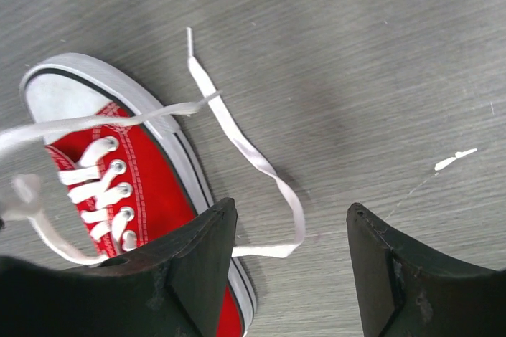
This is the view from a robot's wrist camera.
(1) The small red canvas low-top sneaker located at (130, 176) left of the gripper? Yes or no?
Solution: yes
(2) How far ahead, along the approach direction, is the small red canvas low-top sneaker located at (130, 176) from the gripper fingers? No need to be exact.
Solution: around 0.05 metres
